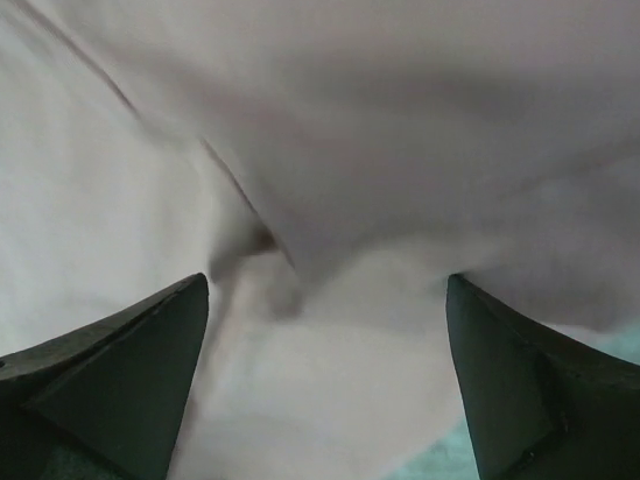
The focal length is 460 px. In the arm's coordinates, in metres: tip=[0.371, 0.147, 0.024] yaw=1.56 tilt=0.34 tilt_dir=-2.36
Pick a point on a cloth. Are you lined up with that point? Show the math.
Cloth: at (323, 132)
Spot straight below the gripper: (333, 267)
Offset right in the picture ~ -0.002 m
Offset up in the picture ~ 0.050 m
Picture right, in the arm's axes = (cos(yaw), sin(yaw)) = (cos(1.56), sin(1.56)) = (0.011, 1.000)
Picture up, in the arm's axes = (-sin(yaw), cos(yaw)) = (-1.000, 0.011)
Move = offset right * picture right + offset up * picture up = -0.002 * (0.011, 1.000) + 0.050 * (-1.000, 0.011) = (-0.050, -0.001) m
Target = tip + move = (0.371, 0.147) + (-0.050, -0.001) = (0.321, 0.146) m
Length of the move = sqrt((-0.050)**2 + (-0.001)**2) = 0.050 m
Lined up (within 0.02 m)? 0.050 >= 0.02, so no
